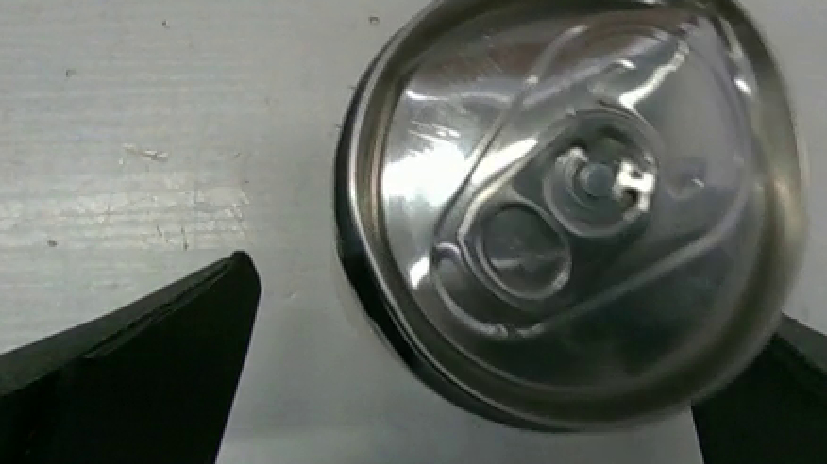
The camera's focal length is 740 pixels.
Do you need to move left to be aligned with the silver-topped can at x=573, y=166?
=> Nope.
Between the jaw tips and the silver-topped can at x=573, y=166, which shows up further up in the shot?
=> The silver-topped can at x=573, y=166.
